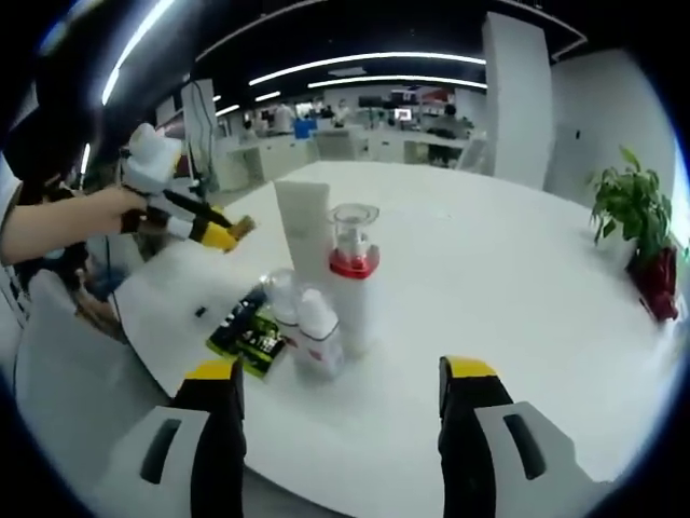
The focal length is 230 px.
### Tell me the distance between the camera and the spot at column 240, row 161.
295.1 centimeters

### Depth estimate for the spot at column 333, row 410, please.
19.8 centimeters

### What's the distance between the spot at column 333, row 410 and the spot at column 479, row 110?
542.2 centimeters

### Is the spot at column 428, row 348 more distant from the camera than 40 centimeters?
No

### I want to know how far the spot at column 535, row 304 is from the camera.
26.9 centimeters

### How far is the spot at column 479, row 110 beyond the spot at column 364, row 396 as seen from the camera?
317.3 centimeters

### How far does the camera sit from the spot at column 466, row 104?
340.7 centimeters

### What is the true 3D distance from the spot at column 466, row 104 to the spot at column 240, row 161?
449.1 centimeters

